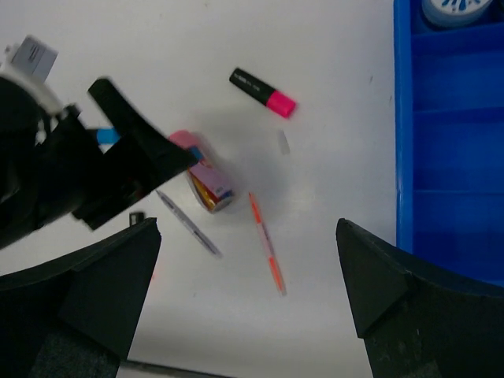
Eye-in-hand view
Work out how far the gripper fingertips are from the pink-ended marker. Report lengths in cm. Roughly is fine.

31

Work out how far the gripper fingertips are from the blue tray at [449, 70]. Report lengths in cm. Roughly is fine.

35

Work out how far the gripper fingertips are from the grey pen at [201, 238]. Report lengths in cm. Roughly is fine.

32

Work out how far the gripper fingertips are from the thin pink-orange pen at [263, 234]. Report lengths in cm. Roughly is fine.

28

